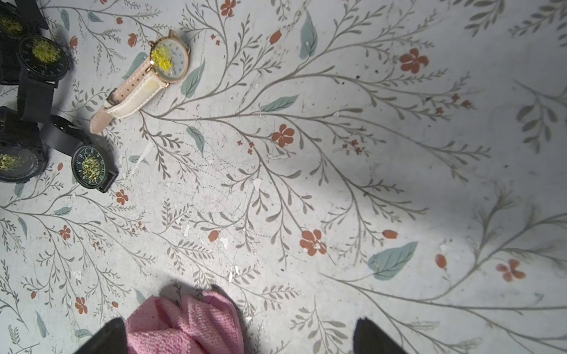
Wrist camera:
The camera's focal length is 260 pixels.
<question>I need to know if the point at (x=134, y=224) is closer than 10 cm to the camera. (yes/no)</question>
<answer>No</answer>
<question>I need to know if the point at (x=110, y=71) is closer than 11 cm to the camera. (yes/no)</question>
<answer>No</answer>
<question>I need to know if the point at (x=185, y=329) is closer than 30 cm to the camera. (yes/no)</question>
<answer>Yes</answer>
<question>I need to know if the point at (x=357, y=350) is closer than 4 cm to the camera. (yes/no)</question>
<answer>No</answer>
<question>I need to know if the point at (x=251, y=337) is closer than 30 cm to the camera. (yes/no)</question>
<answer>Yes</answer>
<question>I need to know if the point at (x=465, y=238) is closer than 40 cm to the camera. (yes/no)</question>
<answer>Yes</answer>
